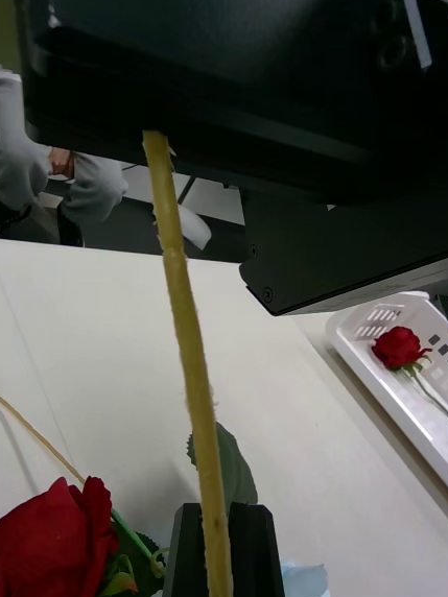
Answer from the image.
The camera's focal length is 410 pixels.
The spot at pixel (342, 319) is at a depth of 632 mm.
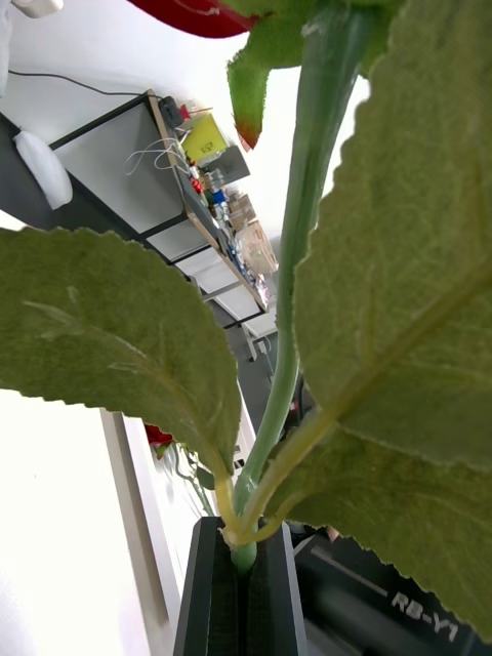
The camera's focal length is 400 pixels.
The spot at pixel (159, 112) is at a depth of 1962 mm.
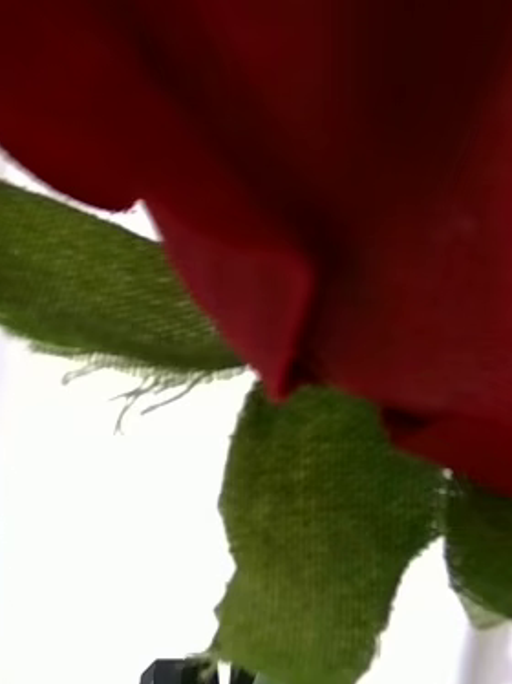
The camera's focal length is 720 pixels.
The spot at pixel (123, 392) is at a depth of 250 mm.
